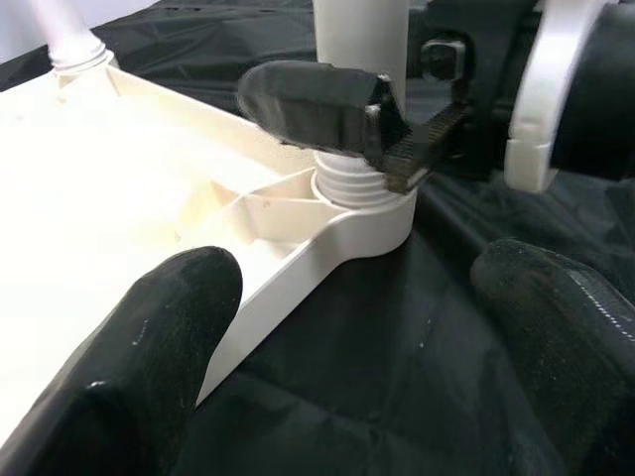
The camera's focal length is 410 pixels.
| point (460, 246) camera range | 20.1 cm |
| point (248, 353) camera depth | 17.3 cm |
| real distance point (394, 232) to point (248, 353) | 8.8 cm |
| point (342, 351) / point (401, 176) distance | 8.9 cm |
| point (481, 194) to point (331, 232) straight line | 9.8 cm |
